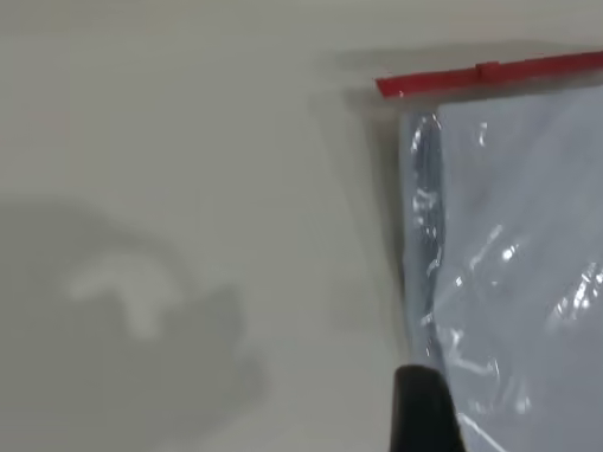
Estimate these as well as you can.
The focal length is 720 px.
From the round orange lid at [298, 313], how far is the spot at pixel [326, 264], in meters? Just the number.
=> Not in view.
Give a pixel on the slider, and its distance along the optical axis in meters.
=> [489, 72], 0.394 m
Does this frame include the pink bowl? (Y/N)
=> N.
